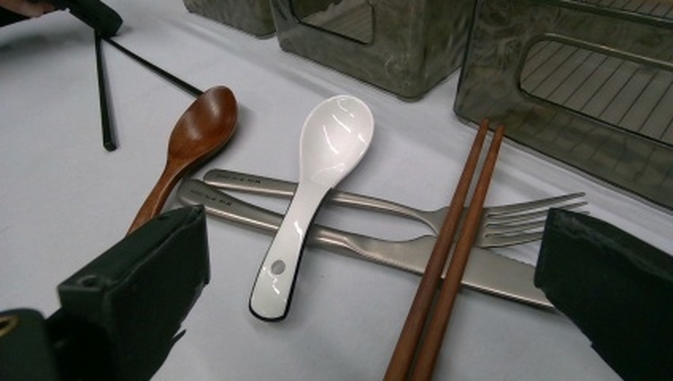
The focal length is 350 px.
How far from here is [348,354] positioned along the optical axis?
0.13m

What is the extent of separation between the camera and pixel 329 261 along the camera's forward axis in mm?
160

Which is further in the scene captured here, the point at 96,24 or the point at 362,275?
the point at 96,24

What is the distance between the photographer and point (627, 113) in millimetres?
202

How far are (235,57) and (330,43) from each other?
0.10m

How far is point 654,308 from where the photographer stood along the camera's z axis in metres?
0.06

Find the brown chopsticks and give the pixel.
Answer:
(434, 264)

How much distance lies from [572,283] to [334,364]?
0.286 ft

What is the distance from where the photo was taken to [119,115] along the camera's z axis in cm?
26.5

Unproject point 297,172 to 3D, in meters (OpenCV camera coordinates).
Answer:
(-0.022, -0.010, 0.200)

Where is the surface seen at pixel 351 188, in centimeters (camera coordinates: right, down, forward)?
(0.8, -0.1, 18.8)

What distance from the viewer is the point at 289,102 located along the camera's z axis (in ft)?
0.82

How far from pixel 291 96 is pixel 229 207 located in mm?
112

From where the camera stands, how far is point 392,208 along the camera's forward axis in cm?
17.2

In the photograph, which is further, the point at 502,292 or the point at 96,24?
the point at 96,24

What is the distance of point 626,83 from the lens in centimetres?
22.1

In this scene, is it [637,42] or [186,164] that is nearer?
[637,42]

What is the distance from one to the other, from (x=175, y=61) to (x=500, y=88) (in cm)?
28.0
